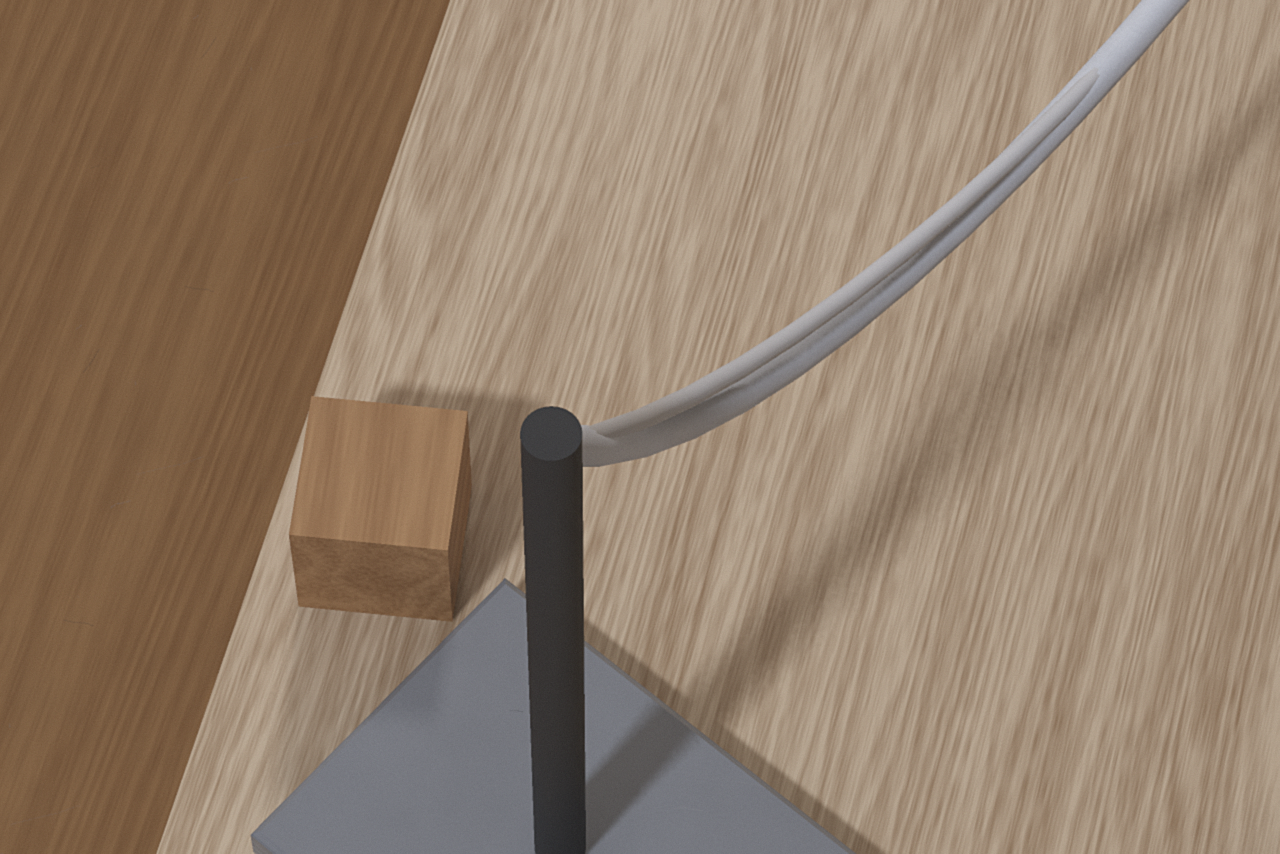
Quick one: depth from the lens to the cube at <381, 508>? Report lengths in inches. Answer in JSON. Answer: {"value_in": 44.3}
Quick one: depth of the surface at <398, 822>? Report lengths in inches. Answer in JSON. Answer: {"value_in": 43.7}
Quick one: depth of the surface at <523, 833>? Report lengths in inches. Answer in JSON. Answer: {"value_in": 43.7}
